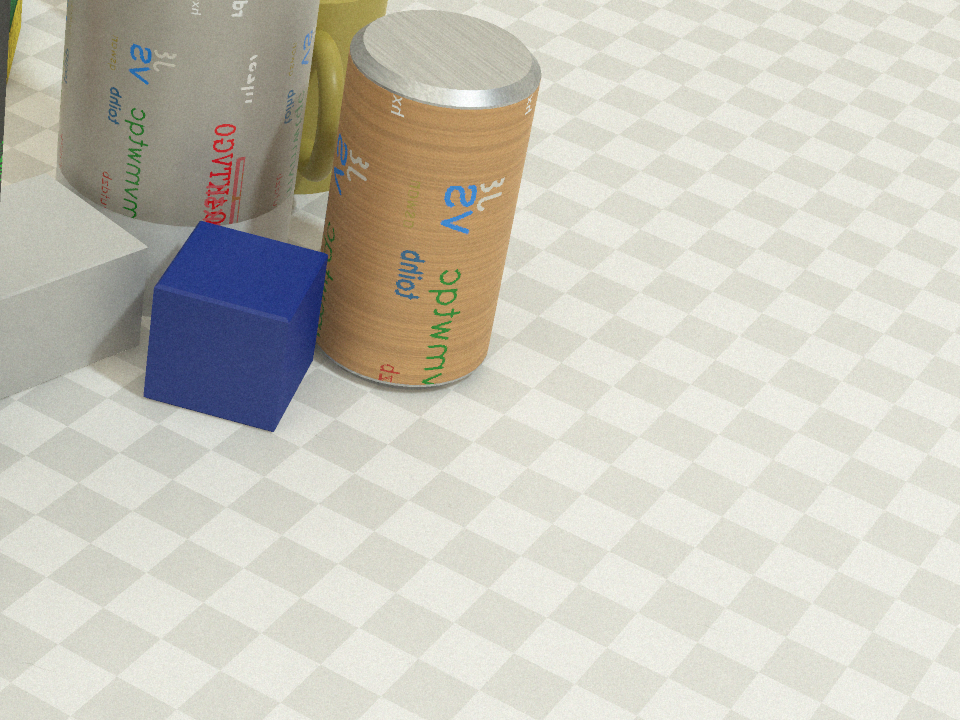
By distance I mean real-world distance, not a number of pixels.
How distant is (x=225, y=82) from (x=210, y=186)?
41 mm

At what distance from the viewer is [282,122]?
831mm

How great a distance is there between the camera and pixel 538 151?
1.00 meters

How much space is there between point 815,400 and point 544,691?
209 millimetres

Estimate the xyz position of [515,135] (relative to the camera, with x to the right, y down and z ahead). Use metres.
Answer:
(0.012, -0.076, 0.794)

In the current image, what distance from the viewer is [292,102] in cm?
83.1

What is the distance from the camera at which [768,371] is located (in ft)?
2.92

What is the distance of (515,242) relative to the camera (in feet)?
3.08

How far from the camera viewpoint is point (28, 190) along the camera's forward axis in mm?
831

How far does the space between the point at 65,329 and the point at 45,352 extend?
0.034ft

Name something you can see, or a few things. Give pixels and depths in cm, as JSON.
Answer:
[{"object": "can", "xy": [423, 195], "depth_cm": 79.2}]

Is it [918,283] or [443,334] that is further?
[918,283]

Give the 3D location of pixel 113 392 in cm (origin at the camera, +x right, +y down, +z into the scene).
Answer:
(-12.7, 1.1, 81.2)

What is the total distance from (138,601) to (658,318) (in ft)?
0.88

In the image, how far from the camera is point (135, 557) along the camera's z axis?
74.2 centimetres

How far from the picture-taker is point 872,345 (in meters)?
0.92

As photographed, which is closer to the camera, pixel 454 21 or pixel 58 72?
pixel 454 21

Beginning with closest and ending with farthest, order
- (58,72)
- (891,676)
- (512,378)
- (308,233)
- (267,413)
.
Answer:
(891,676), (267,413), (512,378), (308,233), (58,72)
